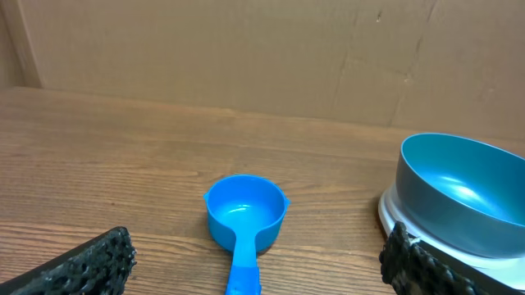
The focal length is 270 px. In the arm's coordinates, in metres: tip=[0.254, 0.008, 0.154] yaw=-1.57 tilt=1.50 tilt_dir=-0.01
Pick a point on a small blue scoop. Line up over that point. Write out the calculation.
Small blue scoop: at (247, 201)
Going straight down, the gripper lands: below the picture
Error right in the picture ≈ -0.001 m
Error up in the picture ≈ 0.187 m
Picture right, in the arm's axes = (cos(yaw), sin(yaw)) = (cos(-1.57), sin(-1.57)) = (0.001, -1.000)
Picture up, in the arm's axes = (-sin(yaw), cos(yaw)) = (1.000, 0.001)
Move = error right × picture right + error up × picture up = -0.001 × (0.001, -1.000) + 0.187 × (1.000, 0.001) = (0.187, 0.001) m
Goal = tip + move = (0.254, 0.008) + (0.187, 0.001) = (0.441, 0.009) m
Length of the move = √(0.187² + 0.001²) = 0.187 m
Lined up before moving (within 0.02 m)? 0.187 ≥ 0.02, so no
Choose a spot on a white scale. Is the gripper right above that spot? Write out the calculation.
White scale: at (504, 270)
Going straight down, the gripper lands: below the picture
Error right in the picture ≈ 0.260 m
Error up in the picture ≈ 0.103 m
Picture right, in the arm's axes = (cos(yaw), sin(yaw)) = (cos(-1.57), sin(-1.57)) = (0.001, -1.000)
Picture up, in the arm's axes = (-sin(yaw), cos(yaw)) = (1.000, 0.001)
Move = error right × picture right + error up × picture up = 0.260 × (0.001, -1.000) + 0.103 × (1.000, 0.001) = (0.103, -0.260) m
Goal = tip + move = (0.254, 0.008) + (0.103, -0.260) = (0.357, -0.252) m
Length of the move = √(0.103² + (-0.260)²) = 0.280 m
Lined up (within 0.02 m)? 0.280 ≥ 0.02, so no
